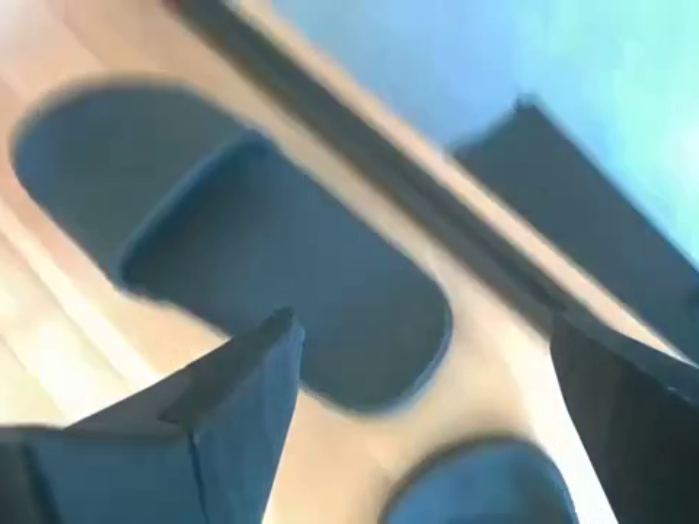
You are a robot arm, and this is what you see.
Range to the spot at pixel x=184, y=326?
9.9 in
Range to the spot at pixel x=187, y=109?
8.9 in
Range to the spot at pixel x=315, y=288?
9.0 in
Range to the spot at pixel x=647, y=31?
44.2 in
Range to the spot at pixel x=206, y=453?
2.5 in
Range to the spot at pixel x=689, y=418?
2.4 in
